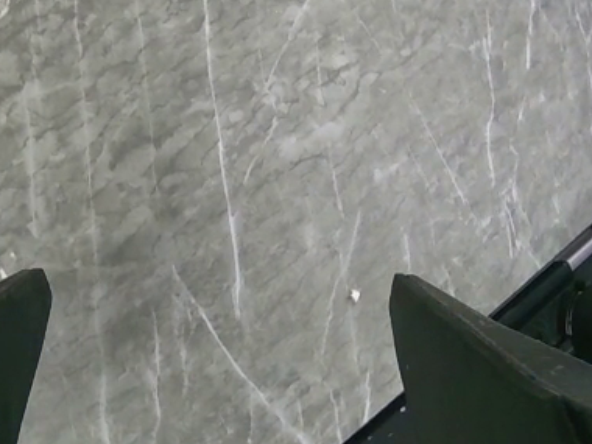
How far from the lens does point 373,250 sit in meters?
0.399

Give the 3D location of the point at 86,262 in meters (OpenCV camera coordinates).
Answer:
(-0.107, 0.021, 0.302)

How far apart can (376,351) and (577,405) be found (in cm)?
32.8

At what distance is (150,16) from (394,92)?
0.568 feet

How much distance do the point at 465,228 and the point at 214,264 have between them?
195mm

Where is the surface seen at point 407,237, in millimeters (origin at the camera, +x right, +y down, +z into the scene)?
(73, 10, 414)

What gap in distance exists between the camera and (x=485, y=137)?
18.10 inches

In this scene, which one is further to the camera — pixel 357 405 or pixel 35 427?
pixel 357 405

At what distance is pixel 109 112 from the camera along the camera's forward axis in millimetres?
313

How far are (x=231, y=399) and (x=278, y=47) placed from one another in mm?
209

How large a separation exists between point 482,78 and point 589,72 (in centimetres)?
13.1

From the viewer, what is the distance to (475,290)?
444 mm

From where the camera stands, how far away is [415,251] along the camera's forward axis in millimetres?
417

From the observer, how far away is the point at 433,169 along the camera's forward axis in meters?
0.431

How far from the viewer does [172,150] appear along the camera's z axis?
0.331 m

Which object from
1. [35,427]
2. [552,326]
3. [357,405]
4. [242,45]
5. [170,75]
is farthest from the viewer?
[552,326]

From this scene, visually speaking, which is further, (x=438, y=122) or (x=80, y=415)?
(x=438, y=122)

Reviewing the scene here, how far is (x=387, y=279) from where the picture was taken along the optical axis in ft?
1.323

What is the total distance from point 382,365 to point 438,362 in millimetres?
290

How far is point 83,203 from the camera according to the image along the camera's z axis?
0.304 m

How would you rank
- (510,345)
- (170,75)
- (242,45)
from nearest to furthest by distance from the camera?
(510,345) < (170,75) < (242,45)

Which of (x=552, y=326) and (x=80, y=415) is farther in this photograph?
(x=552, y=326)

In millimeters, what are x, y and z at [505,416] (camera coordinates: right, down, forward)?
(29, 27, 87)
